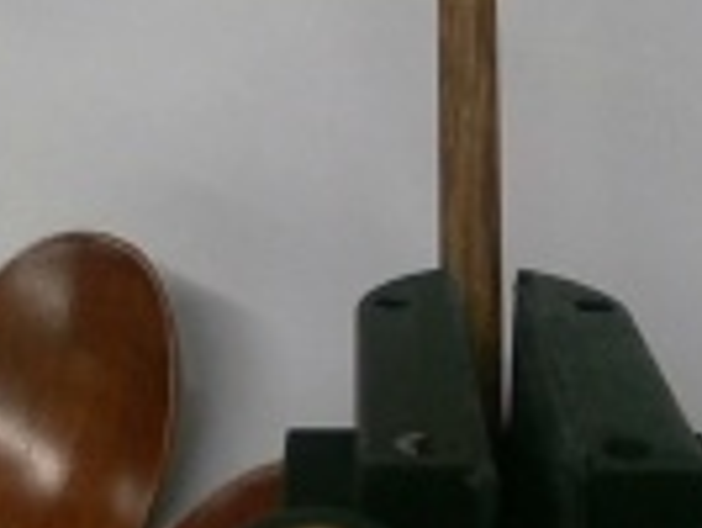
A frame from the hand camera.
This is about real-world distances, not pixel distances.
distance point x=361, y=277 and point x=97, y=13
I'd say 2.9 in.

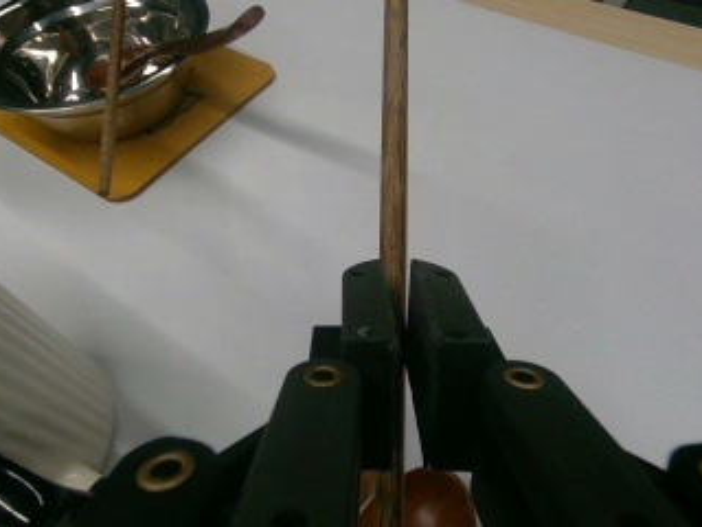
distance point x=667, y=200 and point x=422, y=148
I'd say 5.2 in.

